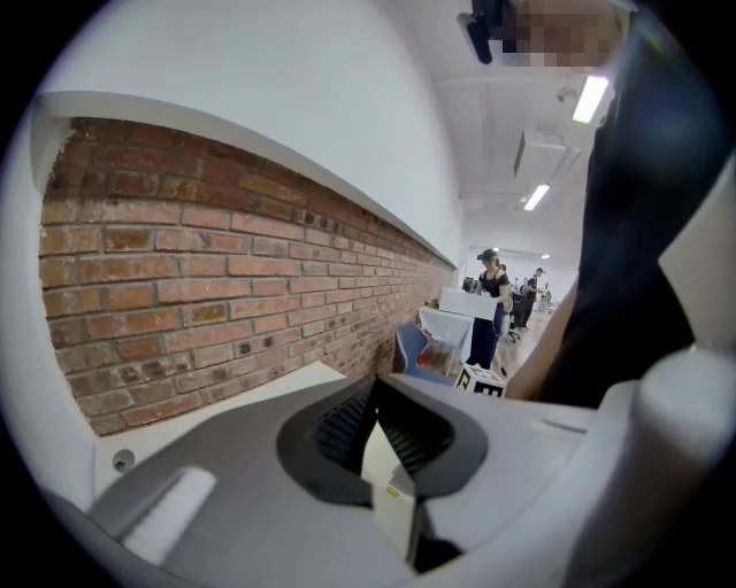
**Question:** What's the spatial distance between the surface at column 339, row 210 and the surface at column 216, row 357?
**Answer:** 0.670 m

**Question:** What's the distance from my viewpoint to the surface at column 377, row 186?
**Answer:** 0.611 m

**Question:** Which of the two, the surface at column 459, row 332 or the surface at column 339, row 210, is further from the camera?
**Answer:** the surface at column 459, row 332

